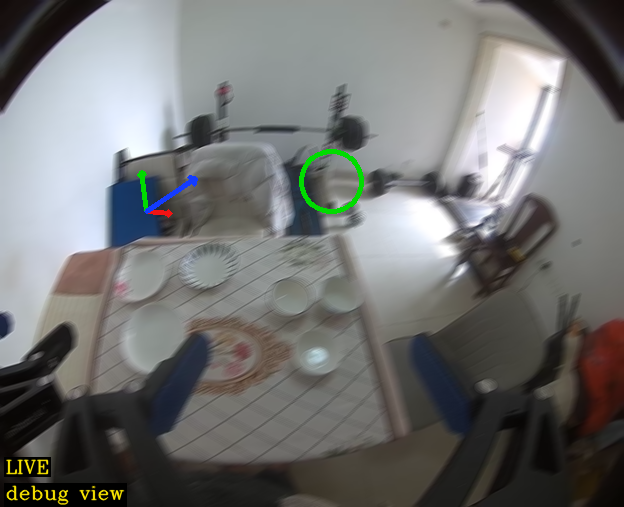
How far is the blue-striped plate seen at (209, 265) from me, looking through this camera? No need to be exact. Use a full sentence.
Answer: Looking through the camera, the blue-striped plate seen at (209, 265) is about 29 inches away.
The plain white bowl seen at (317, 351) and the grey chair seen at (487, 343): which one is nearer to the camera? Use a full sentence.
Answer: Of the plain white bowl seen at (317, 351) and the grey chair seen at (487, 343), the lower depth value goes to the plain white bowl.
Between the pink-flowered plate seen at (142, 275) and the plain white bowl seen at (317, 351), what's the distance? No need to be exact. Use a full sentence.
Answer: The plain white bowl seen at (317, 351) lies at a distance from the pink-flowered plate seen at (142, 275) of about 24 inches.
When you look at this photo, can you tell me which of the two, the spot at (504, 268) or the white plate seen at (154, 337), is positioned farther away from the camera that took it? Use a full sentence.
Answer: Of the two, the spot at (504, 268) and the white plate seen at (154, 337), the farther is the spot at (504, 268).
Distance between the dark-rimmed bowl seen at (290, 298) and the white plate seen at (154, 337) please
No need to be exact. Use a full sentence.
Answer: distance from the dark-rimmed bowl seen at (290, 298) to the white plate seen at (154, 337) is roughly 16 inches
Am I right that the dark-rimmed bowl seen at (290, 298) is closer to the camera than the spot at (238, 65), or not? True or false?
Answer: true
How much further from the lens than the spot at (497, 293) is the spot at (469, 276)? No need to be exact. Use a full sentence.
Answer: The spot at (469, 276) is farther from the camera than the spot at (497, 293) by 43 inches.
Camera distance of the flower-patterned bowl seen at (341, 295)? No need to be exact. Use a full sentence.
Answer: The flower-patterned bowl seen at (341, 295) lies at roughly 28 inches from the camera.
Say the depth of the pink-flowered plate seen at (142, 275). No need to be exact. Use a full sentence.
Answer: Relative to the camera, the pink-flowered plate seen at (142, 275) sits at a depth of 26 inches.
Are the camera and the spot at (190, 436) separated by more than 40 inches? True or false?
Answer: false
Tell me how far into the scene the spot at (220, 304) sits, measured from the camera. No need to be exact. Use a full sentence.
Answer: The distance between the lens and the spot at (220, 304) is 26 inches.
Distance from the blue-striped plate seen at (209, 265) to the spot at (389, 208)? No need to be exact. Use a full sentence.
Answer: A straight line from the spot at (389, 208) to the blue-striped plate seen at (209, 265) would be 79 inches long.
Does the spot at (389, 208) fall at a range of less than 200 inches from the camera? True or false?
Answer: true
